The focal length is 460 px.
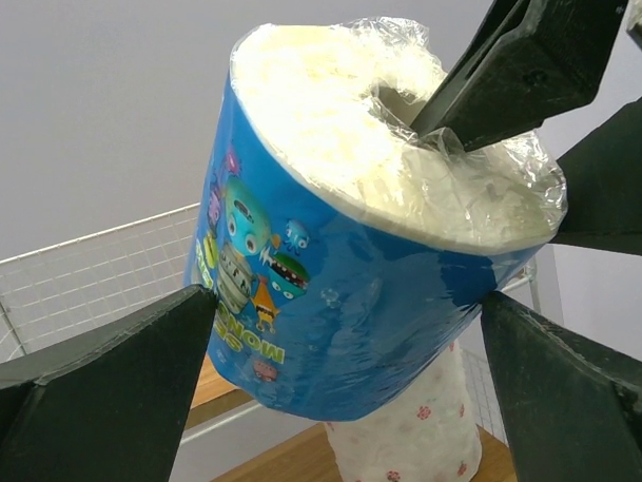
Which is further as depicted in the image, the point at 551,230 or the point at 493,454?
the point at 493,454

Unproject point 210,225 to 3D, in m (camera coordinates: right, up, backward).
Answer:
(-0.032, 0.005, -0.135)

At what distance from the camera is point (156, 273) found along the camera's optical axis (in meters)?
0.373

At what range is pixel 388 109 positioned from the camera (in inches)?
5.23

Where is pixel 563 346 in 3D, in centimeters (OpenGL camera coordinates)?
(5.1, -2.2, -9.0)

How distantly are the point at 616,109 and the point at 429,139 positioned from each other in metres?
0.494

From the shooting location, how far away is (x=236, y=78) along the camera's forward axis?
0.109 m

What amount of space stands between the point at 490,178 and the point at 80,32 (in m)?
0.443

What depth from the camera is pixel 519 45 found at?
85 mm

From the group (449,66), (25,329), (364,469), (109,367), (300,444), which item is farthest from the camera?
(449,66)

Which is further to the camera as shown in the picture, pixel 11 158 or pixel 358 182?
pixel 11 158

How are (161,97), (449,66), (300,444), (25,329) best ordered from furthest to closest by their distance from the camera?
(449,66)
(161,97)
(300,444)
(25,329)

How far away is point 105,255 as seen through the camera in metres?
0.362

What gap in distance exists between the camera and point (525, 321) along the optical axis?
0.108m

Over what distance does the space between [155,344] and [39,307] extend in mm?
294

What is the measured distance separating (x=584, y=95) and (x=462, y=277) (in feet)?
0.160

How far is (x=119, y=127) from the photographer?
45.7 centimetres

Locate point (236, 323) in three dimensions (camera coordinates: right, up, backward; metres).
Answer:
(-0.025, -0.025, -0.140)

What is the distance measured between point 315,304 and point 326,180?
3.6 cm

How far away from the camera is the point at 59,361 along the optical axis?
8.8cm

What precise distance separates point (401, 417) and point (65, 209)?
356mm

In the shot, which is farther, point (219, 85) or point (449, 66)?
point (449, 66)

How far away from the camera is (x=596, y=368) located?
0.078m
